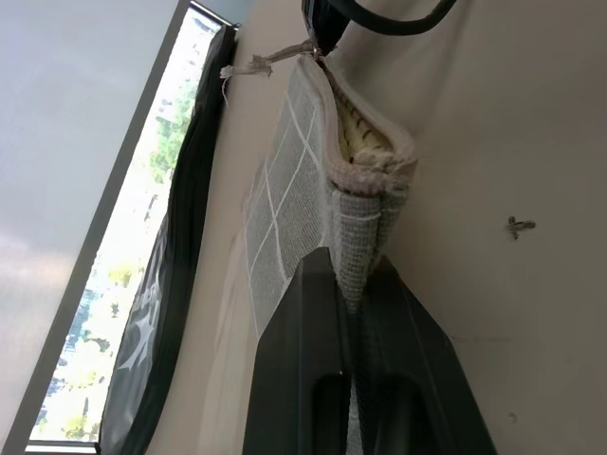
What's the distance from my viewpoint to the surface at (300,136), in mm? ~156 mm
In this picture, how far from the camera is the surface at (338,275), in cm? ~7.3 cm
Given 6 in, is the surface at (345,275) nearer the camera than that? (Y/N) Y
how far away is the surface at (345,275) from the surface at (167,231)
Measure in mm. ~382 mm
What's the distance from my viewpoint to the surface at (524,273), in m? ~0.100 m
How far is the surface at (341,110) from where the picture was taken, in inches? ~4.1 in
